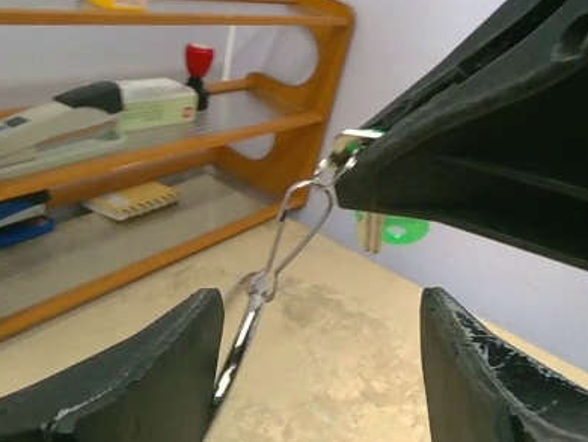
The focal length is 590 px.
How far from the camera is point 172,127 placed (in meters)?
0.67

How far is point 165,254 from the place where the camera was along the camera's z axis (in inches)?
27.11

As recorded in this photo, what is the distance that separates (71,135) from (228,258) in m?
0.25

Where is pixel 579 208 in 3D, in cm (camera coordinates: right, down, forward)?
(7.3, -0.3, 14.3)

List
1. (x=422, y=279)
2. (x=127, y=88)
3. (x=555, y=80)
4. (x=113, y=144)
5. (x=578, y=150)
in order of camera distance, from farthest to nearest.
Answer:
(x=422, y=279), (x=127, y=88), (x=113, y=144), (x=578, y=150), (x=555, y=80)

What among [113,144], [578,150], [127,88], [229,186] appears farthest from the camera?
[229,186]

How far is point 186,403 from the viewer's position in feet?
0.38

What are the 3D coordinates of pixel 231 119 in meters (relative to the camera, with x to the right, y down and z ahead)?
(-0.076, -0.125, 0.733)

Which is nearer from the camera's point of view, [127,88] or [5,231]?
[127,88]

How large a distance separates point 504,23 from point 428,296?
65 millimetres

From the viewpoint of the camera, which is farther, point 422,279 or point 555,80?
point 422,279

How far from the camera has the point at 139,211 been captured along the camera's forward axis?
76.9 centimetres

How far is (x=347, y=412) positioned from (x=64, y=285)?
316 mm

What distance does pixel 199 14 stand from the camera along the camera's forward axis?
0.55 m

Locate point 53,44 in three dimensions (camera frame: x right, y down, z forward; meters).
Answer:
(-0.263, -0.194, 0.664)

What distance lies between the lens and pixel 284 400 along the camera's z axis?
1.782ft

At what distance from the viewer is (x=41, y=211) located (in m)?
0.71

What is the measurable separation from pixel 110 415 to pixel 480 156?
0.10 meters

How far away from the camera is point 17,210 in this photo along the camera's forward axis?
67.0 centimetres

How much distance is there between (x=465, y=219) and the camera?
5.93 inches

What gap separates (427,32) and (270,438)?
496 mm
